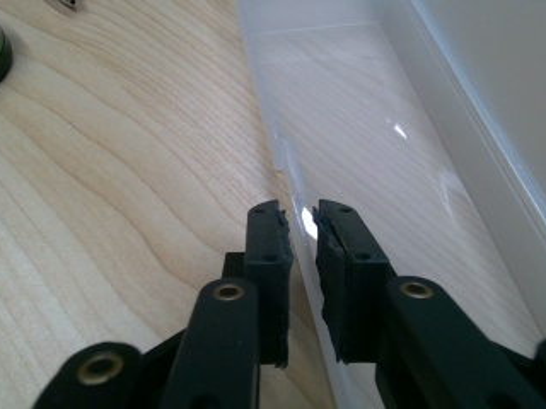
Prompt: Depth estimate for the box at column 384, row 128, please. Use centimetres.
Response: 14.9cm

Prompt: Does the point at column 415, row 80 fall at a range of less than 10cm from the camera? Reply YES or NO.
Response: NO

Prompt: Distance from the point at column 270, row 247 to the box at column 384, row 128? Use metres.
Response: 0.094m

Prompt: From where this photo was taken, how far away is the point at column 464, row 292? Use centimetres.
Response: 10.3cm

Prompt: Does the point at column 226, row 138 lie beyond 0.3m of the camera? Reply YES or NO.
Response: NO

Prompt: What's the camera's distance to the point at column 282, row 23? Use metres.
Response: 0.175m

